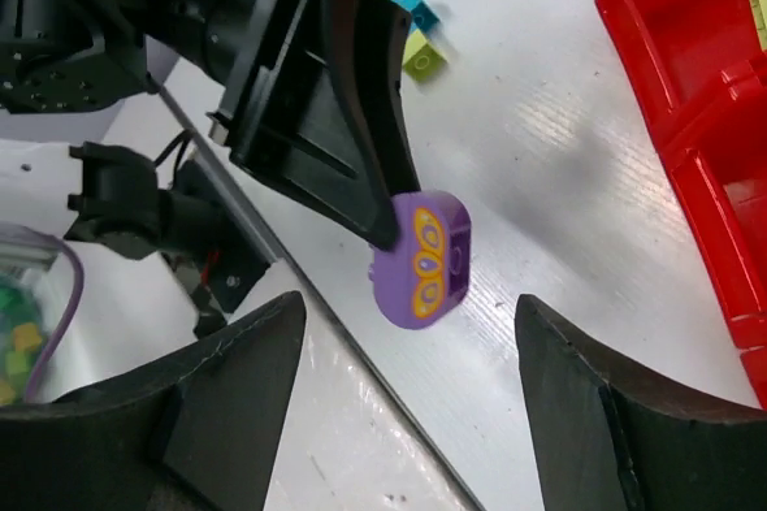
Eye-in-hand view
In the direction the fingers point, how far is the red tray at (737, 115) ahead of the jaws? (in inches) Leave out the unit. 5
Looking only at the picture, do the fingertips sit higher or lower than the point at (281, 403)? higher
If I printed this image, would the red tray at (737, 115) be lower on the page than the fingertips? no
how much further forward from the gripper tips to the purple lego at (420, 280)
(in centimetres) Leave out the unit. 5
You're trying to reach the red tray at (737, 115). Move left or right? right
